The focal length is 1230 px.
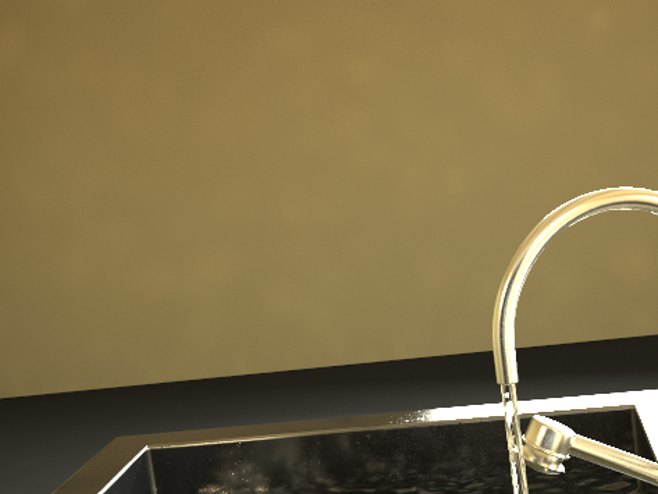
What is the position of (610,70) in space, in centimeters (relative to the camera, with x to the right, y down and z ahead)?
(138, -87, 621)

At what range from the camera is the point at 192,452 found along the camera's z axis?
229cm

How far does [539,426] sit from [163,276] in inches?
216

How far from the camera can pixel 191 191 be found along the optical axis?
658cm

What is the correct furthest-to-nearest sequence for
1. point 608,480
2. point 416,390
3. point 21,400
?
point 21,400
point 416,390
point 608,480

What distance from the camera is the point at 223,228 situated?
658cm

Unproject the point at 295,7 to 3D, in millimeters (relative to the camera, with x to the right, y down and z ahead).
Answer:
(-175, -1235, 6387)

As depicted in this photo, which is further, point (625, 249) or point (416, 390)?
point (625, 249)

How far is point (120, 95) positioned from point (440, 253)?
190 cm

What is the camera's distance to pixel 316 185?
6.48 meters

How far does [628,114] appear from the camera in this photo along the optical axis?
20.4 ft

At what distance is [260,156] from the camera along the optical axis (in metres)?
6.51

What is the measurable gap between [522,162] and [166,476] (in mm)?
4306

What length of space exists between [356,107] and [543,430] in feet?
17.1

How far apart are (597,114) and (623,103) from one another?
14 cm

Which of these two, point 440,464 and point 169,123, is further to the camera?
point 169,123

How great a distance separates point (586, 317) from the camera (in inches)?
251

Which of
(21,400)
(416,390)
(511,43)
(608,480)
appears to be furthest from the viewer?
(21,400)

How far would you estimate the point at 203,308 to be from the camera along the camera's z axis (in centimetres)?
666

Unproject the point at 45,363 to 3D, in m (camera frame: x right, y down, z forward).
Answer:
(-1.59, 0.66, 6.83)

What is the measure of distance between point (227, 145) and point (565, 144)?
1.74 metres

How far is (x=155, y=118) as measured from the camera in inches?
258

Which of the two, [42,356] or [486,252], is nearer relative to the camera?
[486,252]
